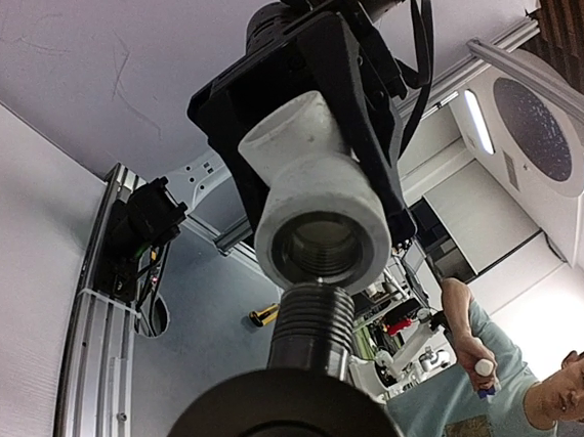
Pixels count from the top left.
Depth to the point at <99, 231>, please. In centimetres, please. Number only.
51.5

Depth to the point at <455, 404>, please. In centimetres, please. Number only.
82.6

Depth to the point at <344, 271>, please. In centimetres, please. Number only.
9.9

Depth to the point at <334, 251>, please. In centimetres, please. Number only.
9.9

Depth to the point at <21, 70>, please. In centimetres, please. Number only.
44.2

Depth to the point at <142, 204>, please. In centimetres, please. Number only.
45.8

